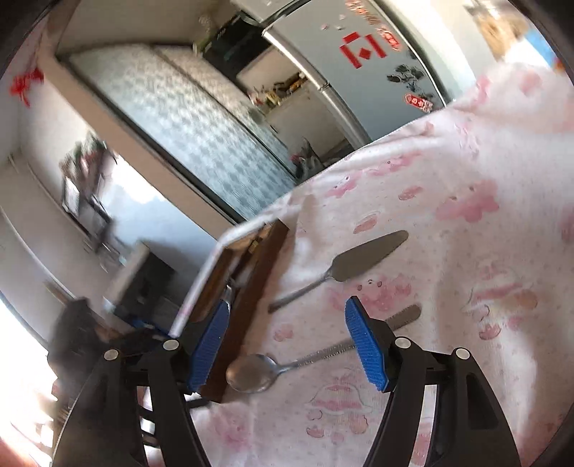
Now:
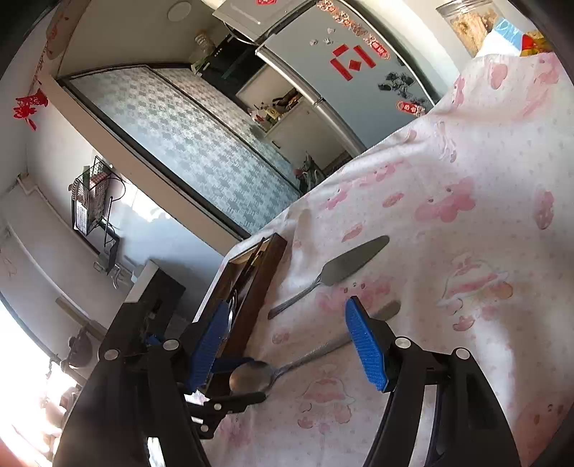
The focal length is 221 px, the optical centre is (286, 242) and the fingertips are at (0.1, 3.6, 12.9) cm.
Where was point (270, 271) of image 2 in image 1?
[269, 259]
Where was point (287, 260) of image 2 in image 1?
[289, 249]
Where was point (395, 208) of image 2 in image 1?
[413, 203]
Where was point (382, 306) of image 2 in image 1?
[402, 308]
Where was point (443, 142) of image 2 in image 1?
[464, 139]
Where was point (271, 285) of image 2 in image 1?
[271, 276]
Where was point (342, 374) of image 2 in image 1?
[357, 381]
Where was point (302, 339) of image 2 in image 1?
[308, 338]
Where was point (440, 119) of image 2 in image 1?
[464, 115]
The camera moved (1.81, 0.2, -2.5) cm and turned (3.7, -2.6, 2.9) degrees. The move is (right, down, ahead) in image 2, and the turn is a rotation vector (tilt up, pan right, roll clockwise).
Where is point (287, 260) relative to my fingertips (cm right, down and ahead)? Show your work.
In image 1: (289, 249)
Lens distortion: small
Without the rotation = (289, 249) rotated by (-3.7, 2.6, -2.9) degrees = (300, 263)
Parallax in x = 300 - 287 = 13 px
Pixels from centre = 300 - 286 = 14 px
Depth = (focal length · move right - pixels from centre · move ahead) / parallax = (221 · 1.81 - 14 · (-2.5)) / 13 = (400.01 - (-35)) / 13 = 435.01 / 13 = 33.5 cm
Right of the camera = (x - centre x) · depth / focal length = (287 - 286) · 33.5 / 221 = 0.2 cm
Down from the camera = (y - centre y) · depth / focal length = (260 - 242) · 33.5 / 221 = 2.7 cm
Offset = (right, down, depth) - fingertips = (0.2, 2.7, 33.5) - (0.1, 3.6, 12.9) = (0.1, -0.9, 20.6) cm
Would closing now pinch that exact spot? no
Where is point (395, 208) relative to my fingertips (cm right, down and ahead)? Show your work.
In image 1: (413, 203)
Lens distortion: too large to triangulate
Depth ≈ 21.9 cm
Right of the camera ≈ 11.9 cm
Down from the camera ≈ -3.6 cm
Offset = (right, down, depth) - fingertips = (11.9, -3.6, 21.9) - (0.1, 3.6, 12.9) = (11.8, -7.2, 9.0) cm
Would closing now pinch that exact spot? no
